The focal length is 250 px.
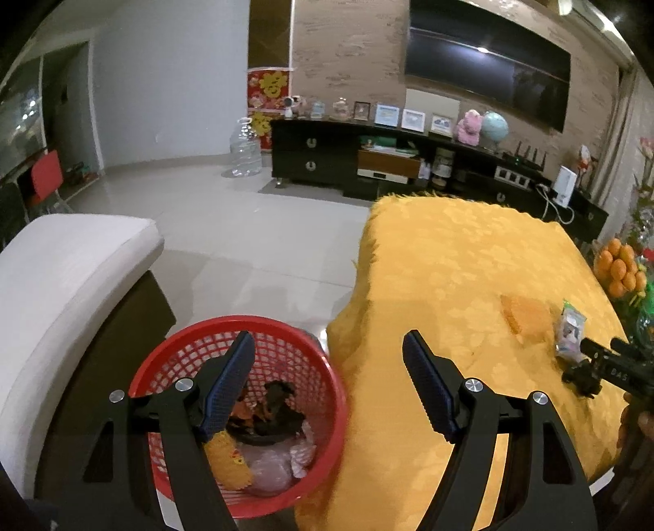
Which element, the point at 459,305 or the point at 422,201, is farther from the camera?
the point at 422,201

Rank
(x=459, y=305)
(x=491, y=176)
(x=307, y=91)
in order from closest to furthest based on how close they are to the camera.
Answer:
(x=459, y=305) → (x=491, y=176) → (x=307, y=91)

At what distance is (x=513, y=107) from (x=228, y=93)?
2.08 m

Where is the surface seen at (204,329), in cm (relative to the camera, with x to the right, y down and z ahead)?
(-13.7, 6.3, 25.2)

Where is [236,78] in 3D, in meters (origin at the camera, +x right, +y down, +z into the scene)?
(-0.693, -1.478, 1.412)

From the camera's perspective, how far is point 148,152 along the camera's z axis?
1.96 meters

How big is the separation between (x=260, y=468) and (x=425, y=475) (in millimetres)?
184

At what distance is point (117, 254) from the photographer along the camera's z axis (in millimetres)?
321

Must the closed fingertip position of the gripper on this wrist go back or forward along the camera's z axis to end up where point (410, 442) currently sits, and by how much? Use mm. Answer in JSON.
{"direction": "forward", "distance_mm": 43}

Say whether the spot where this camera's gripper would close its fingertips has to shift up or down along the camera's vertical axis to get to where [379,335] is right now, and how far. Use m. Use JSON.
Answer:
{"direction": "down", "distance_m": 0.033}

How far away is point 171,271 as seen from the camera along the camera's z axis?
0.90 metres

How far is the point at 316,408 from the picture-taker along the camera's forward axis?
10.12 inches

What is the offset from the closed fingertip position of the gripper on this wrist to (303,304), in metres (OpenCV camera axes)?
(-0.080, 0.070, 0.684)

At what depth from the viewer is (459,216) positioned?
1.644 ft

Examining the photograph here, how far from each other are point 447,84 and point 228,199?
1.54m

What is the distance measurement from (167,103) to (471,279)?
2629mm

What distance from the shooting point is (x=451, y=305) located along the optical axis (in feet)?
0.99

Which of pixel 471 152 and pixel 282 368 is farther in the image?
pixel 471 152

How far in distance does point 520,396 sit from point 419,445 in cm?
14.1

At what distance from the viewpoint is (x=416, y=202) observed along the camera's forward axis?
0.53 meters

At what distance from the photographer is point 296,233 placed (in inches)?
44.29

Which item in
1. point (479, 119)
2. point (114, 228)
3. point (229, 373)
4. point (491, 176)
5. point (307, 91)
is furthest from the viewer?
point (307, 91)

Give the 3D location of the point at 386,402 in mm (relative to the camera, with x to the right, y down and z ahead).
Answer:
(54, 118, 205)

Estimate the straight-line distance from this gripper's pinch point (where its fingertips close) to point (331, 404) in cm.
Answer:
10.4

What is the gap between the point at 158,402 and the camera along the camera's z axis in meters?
0.06

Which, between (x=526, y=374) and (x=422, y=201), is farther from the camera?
(x=422, y=201)

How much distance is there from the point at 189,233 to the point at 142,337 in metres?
0.83
